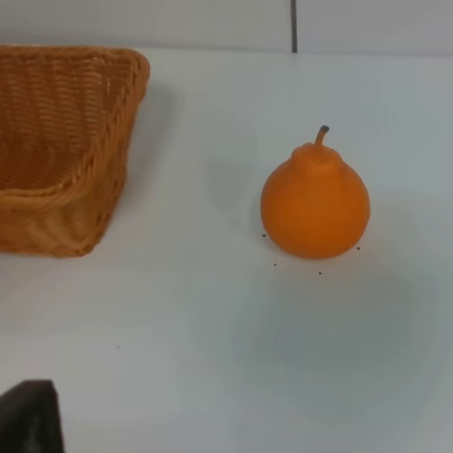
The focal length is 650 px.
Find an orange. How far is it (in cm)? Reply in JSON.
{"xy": [316, 205], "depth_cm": 46.8}
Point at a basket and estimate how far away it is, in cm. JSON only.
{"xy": [33, 150], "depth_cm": 61.0}
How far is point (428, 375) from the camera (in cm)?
43.8
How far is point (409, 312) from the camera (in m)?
0.47
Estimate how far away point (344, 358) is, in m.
0.45
